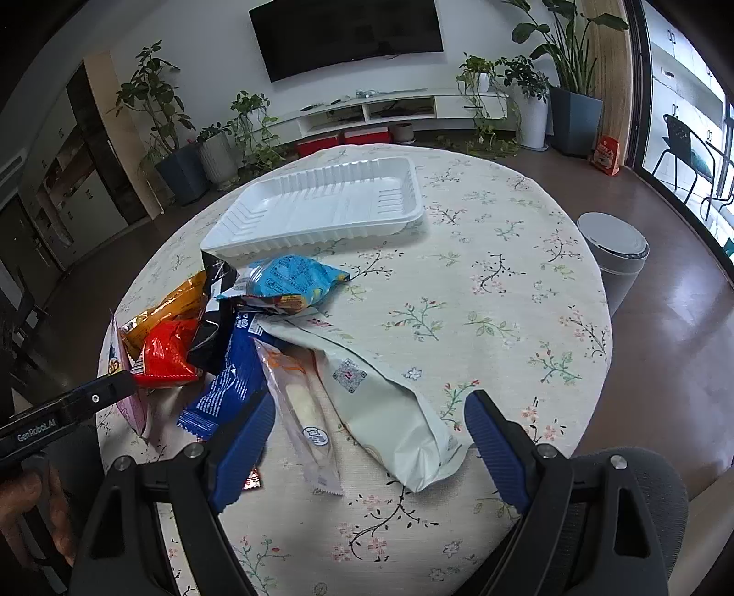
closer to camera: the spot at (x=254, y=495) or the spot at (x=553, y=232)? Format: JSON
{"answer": "spot at (x=254, y=495)"}
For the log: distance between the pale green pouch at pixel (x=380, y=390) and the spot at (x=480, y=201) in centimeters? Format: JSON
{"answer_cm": 28.2}
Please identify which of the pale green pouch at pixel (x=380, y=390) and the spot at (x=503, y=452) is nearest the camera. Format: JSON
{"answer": "spot at (x=503, y=452)"}
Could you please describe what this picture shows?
A gripper is reaching toward a pile of colourful snack packets and wrappers, with an empty white plastic tray behind them, in a room with potted plants and a wall-mounted TV.
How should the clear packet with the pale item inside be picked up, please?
Gently, without squeezing hard
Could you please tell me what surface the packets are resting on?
A round table with a floral cover
